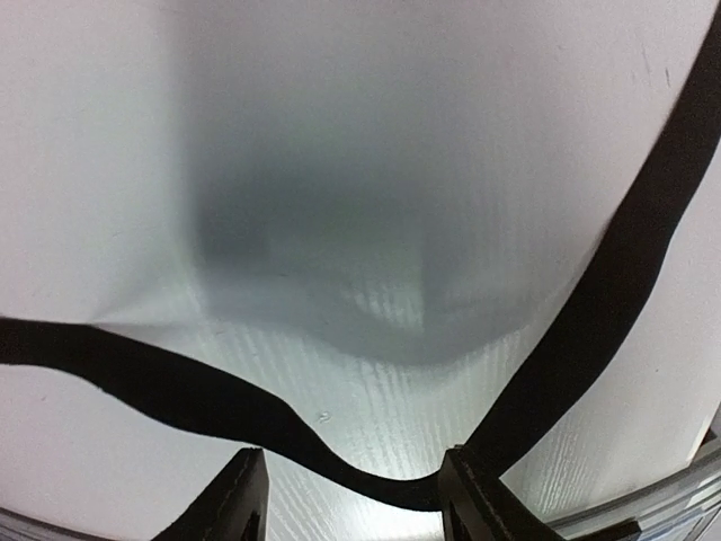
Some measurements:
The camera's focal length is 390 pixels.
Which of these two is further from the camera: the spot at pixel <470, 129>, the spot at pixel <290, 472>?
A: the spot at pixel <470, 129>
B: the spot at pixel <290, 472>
B
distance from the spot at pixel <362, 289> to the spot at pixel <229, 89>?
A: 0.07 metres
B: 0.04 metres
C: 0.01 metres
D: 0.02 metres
A
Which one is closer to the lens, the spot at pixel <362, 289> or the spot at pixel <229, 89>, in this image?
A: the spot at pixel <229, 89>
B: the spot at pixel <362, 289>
A
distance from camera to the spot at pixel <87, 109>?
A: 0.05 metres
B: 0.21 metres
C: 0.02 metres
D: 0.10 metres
D
